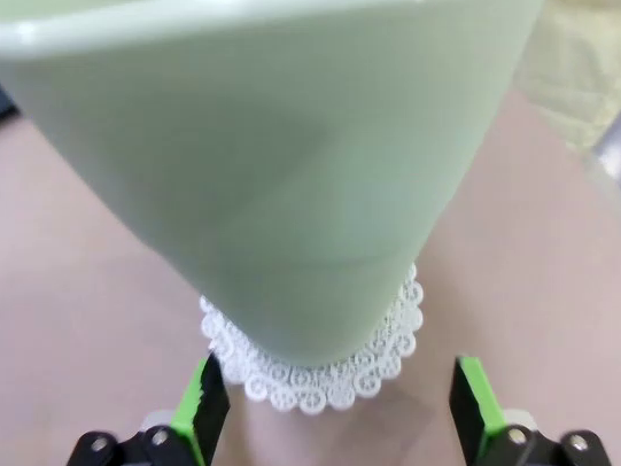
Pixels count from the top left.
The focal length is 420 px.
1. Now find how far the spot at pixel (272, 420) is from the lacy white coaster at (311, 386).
0.021 m.
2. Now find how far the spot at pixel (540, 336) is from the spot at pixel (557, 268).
0.038 m.
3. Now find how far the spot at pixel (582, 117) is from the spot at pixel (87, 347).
0.595 m.
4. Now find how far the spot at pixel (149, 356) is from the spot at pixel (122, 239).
0.066 m.
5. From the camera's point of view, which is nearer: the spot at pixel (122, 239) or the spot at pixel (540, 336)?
The spot at pixel (540, 336).
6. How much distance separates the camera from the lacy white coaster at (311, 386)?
0.158 m.
